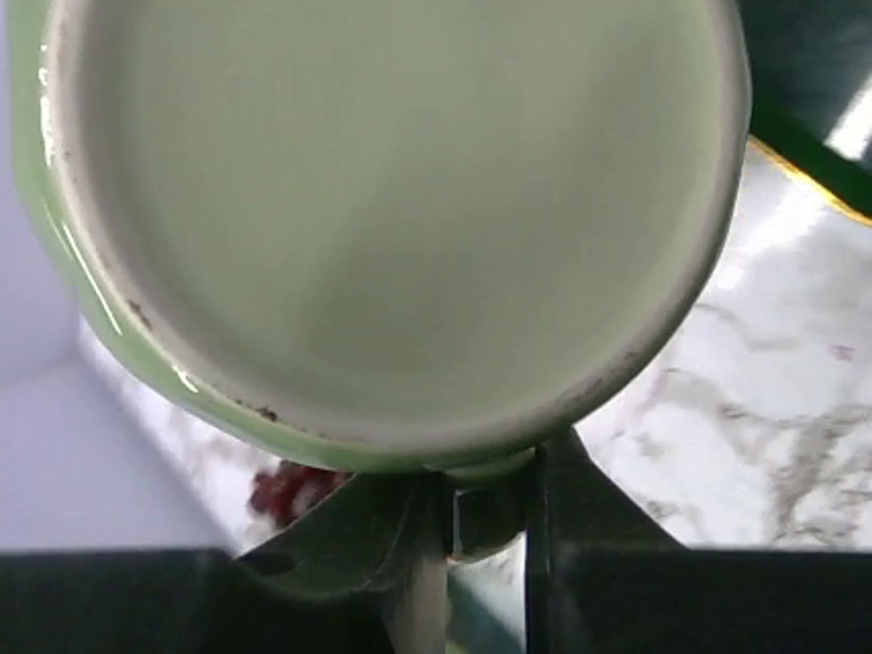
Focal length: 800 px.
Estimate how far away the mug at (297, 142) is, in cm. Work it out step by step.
True size: about 8.8 cm
Endpoints: (15, 142), (744, 142)
Apparent size = 744 - 15 = 729 px
Distance = focal length * true size / apparent size = 800 * 8.8 / 729 = 9.7 cm
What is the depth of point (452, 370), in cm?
10.1
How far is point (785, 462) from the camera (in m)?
0.386
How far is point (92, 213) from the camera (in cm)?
8.7
